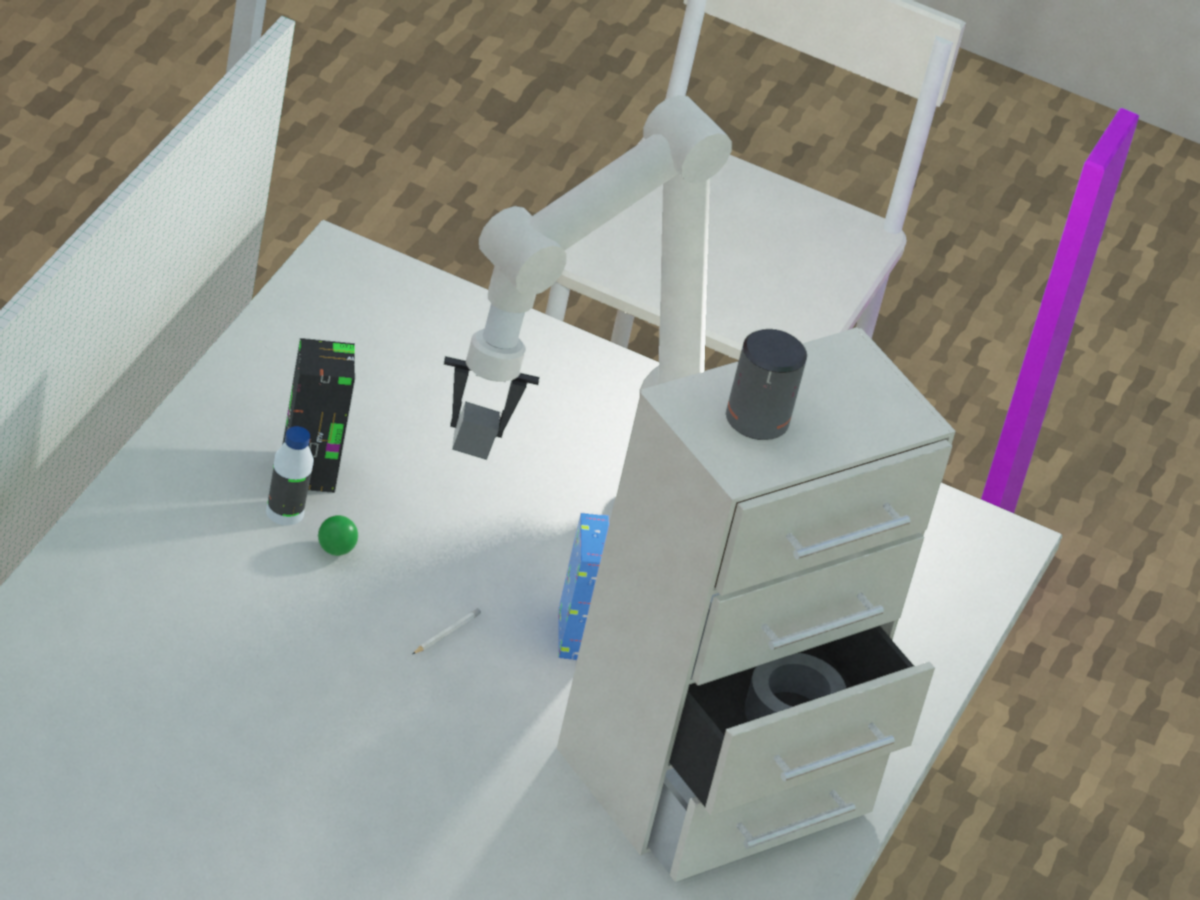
Q1. what is distance of pixel (368, 879) to the camera
Use metres.
A1. About 5.20 m.

Q2. Where along the depth axis is the ball at pixel (338, 535), counting from the camera? Use metres.
A2. 5.57 m, roughly.

Q3. how far away is the can at pixel (766, 384) from the camera in this shot
Use metres.
A3. Looks like 4.95 m.

